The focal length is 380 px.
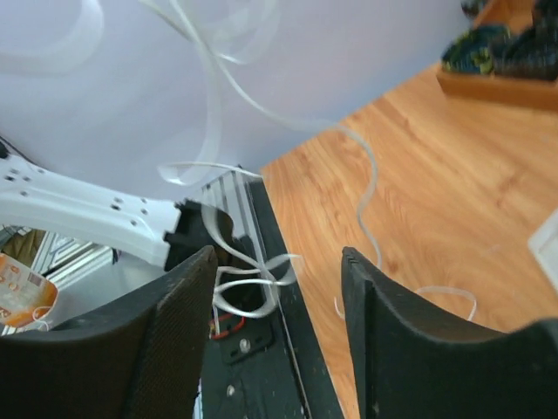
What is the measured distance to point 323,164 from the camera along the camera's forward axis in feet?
2.07

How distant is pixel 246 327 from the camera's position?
0.47 metres

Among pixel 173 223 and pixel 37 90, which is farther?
pixel 37 90

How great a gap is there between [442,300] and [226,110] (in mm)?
493

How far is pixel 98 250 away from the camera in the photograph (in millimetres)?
818

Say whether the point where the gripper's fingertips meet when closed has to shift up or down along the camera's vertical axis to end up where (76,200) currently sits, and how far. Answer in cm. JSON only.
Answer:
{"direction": "up", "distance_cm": 2.8}

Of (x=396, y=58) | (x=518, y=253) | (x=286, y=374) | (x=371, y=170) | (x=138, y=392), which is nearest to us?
(x=138, y=392)

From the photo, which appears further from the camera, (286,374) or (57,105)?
(57,105)

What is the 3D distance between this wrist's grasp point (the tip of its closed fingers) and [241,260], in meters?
0.35

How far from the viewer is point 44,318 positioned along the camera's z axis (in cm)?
72.8

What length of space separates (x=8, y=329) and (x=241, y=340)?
598mm

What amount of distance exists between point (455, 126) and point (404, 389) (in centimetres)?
54.7

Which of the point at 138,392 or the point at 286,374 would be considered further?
the point at 286,374

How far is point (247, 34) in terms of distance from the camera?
2.036ft

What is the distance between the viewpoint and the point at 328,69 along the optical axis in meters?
0.68

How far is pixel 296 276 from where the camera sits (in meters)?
0.50

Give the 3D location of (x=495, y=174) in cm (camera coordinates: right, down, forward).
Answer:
(26.6, -4.3, 44.6)

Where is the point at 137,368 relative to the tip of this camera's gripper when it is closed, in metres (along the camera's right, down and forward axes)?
(-0.028, 0.012, -0.077)

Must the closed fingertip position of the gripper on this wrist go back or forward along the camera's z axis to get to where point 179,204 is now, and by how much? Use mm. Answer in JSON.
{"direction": "forward", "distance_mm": 296}

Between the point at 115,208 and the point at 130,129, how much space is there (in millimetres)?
309

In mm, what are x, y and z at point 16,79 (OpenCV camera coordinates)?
(-407, -201, 593)

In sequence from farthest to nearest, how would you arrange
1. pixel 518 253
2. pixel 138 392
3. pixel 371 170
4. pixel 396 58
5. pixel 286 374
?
1. pixel 396 58
2. pixel 371 170
3. pixel 286 374
4. pixel 518 253
5. pixel 138 392

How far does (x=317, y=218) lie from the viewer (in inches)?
21.74

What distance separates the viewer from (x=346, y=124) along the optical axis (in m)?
0.68

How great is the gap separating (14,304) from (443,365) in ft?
2.73

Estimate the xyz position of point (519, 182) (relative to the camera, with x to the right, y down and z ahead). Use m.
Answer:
(0.281, -0.032, 0.422)

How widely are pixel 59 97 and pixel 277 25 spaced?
0.38m
